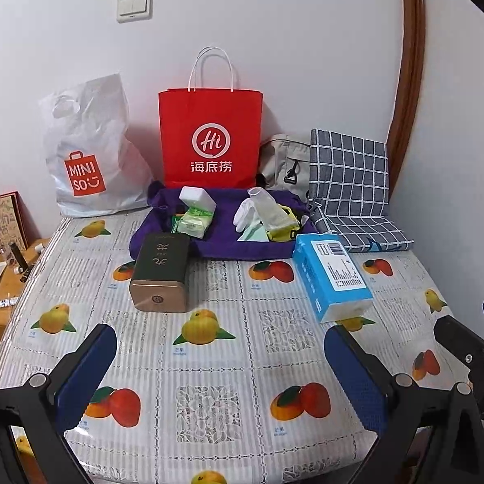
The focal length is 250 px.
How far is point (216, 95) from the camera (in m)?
0.46
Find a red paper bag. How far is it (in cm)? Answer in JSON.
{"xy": [210, 138], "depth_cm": 52.1}
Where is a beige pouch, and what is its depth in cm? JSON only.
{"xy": [284, 159], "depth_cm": 58.5}
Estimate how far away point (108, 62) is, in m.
0.45
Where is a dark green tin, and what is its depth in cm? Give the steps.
Location: (161, 271)
Edge pixels: (133, 270), (185, 273)
Span in the image = √((185 - 133)² + (273 - 270)²) = 52 px
Physical span ≈ 7.8 cm
Depth = focal length × physical span / span in the image = 250 × 7.8 / 52 = 37.5 cm
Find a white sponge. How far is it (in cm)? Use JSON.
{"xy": [198, 197], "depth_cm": 49.4}
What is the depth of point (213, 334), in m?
0.35
